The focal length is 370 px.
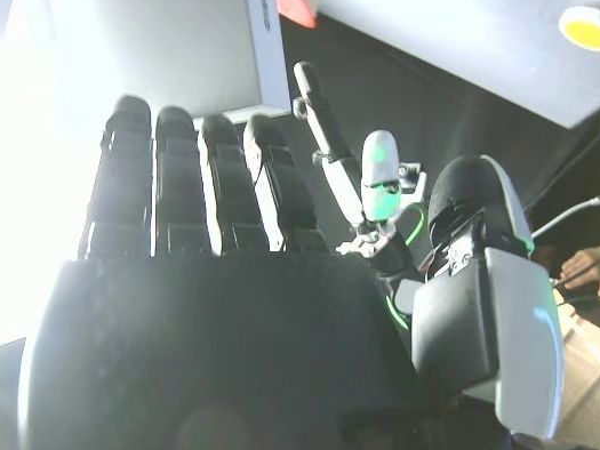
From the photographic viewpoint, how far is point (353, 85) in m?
0.884

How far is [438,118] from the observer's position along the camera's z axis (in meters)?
0.894

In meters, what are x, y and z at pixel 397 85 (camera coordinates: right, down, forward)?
(0.235, -0.339, 0.878)

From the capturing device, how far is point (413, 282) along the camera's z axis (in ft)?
1.448

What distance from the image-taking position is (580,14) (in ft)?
1.020

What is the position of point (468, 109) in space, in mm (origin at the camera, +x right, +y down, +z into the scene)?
(414, -286, 882)

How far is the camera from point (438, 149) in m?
0.915

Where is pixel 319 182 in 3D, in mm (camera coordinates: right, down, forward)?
(51, -113, 968)

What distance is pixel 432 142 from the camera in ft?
2.993

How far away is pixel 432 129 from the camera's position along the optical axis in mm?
902

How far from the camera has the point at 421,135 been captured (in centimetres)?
90.9

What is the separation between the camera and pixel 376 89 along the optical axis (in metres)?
0.885
